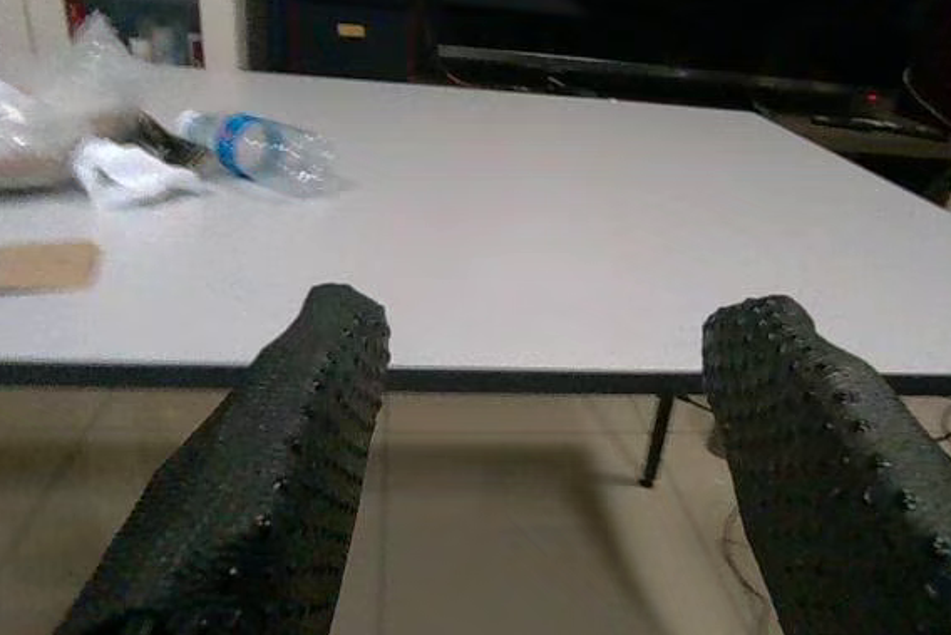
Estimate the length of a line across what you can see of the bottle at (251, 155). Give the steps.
True size ~ 5.1 cm
Edges: (245, 178), (263, 118)
Size in the image = sqrt((263 - 245)**2 + (178 - 118)**2) = 63 px
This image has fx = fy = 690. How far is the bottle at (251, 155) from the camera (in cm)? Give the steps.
Distance from the camera = focal length * true size / size in the image = 690 * 5.1 / 63 = 55.9 cm
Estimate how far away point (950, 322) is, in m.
0.458
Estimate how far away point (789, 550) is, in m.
0.078
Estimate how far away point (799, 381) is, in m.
0.078
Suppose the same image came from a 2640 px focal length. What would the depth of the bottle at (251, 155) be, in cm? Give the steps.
Distance from the camera = focal length * true size / size in the image = 2640 * 5.1 / 63 = 213.7 cm
